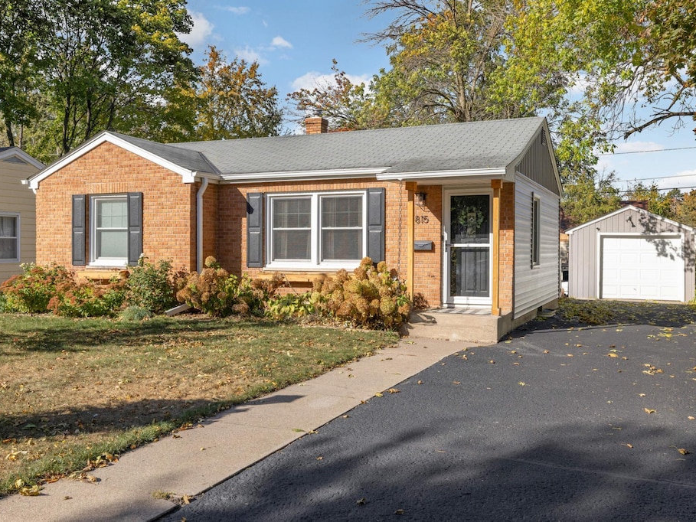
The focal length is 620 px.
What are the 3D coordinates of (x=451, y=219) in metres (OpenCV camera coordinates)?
(2.06, -0.83, 12.36)

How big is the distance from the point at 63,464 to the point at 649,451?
179 inches

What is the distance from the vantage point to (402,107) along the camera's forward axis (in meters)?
27.8

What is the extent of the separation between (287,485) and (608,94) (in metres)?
18.3

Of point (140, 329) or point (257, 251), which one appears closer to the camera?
point (140, 329)

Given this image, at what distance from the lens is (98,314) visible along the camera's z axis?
1287cm

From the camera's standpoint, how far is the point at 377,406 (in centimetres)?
632

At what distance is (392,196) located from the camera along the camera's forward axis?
1253 centimetres

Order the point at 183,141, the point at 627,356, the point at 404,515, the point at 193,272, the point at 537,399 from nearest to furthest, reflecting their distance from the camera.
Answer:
1. the point at 404,515
2. the point at 537,399
3. the point at 627,356
4. the point at 193,272
5. the point at 183,141

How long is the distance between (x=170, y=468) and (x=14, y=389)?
124 inches

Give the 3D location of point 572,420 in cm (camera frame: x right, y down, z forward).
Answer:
(214, 152, 593)

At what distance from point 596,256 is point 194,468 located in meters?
19.2

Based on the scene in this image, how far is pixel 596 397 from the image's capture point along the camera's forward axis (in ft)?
22.5

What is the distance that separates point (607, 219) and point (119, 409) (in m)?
18.7

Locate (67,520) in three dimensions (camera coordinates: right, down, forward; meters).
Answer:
(-1.65, 1.53, 3.58)

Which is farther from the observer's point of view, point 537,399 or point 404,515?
point 537,399

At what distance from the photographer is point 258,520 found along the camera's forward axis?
3.73 m

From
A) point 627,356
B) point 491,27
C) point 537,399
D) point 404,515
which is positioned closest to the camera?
point 404,515

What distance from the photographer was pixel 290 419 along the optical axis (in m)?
5.77

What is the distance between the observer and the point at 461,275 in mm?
12337

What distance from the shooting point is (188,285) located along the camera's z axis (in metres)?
12.6

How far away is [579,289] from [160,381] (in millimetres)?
17677

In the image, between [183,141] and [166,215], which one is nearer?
[166,215]
